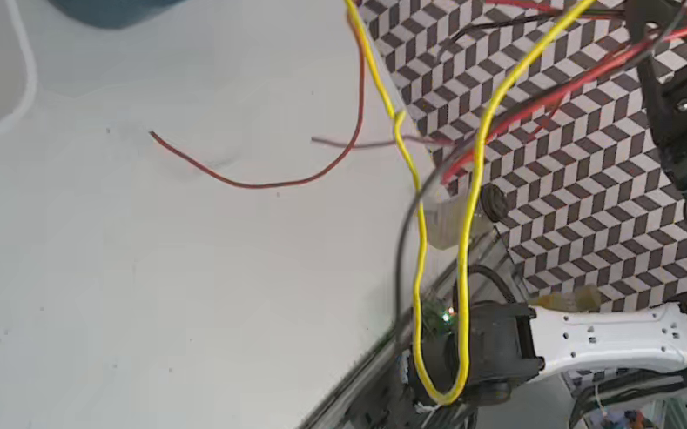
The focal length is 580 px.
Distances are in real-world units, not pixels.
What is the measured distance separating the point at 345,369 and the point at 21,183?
30.1 cm

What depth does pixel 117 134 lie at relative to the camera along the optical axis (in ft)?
1.709

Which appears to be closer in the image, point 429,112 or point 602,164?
point 602,164

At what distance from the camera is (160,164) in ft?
1.764

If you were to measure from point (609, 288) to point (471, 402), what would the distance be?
37.8cm

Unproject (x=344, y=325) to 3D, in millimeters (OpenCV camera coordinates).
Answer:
(8, 105, 605)

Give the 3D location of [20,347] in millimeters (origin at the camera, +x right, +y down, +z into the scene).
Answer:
(-193, 78, 419)

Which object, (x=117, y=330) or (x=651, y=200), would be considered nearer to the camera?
(x=117, y=330)

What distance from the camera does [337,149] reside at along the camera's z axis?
2.318 ft

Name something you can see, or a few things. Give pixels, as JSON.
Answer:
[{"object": "cables", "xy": [480, 138]}]

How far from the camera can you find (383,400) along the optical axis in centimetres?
58.8

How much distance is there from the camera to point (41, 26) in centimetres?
51.0

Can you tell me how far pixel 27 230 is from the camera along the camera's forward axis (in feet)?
1.472

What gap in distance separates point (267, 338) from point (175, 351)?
84 millimetres

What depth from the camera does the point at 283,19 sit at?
741 mm

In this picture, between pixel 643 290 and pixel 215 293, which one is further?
pixel 643 290

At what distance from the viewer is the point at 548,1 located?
0.719 meters

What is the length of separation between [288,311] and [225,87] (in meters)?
0.219
